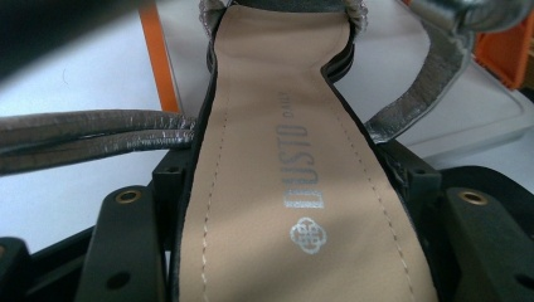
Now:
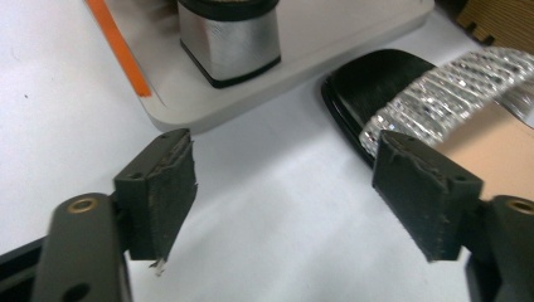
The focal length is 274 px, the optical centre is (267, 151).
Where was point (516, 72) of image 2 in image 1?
out of view
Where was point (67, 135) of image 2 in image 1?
[84, 185]
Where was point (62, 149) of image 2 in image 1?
[72, 202]
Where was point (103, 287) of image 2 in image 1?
on the gripper
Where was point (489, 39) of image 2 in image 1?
out of view
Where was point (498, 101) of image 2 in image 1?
out of view
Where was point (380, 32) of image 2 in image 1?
[470, 139]
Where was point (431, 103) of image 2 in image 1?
out of view
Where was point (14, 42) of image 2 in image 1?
[71, 65]
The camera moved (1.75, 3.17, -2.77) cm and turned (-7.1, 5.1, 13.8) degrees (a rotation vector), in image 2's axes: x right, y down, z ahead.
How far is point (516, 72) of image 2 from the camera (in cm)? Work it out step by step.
Same point in image 1: out of view, so can't triangulate
Depth by eye ~ 12.3 cm
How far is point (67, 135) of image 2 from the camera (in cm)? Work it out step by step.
Same point in image 1: (84, 185)
Lens distortion: small
Corrected for the turn = (84, 185) rotated by (7.1, -5.1, -13.8) degrees = (61, 200)
Shift in y = 200 - 135 = 65 px
Pixels from centre = 200 - 151 = 49 px
Depth = (focal length * move down - pixels from centre * move ahead) / shift = (274 * 3.17 - 49 * (-2.77)) / 65 = (868.58 - (-135.73)) / 65 = 1004.31 / 65 = 15.5 cm
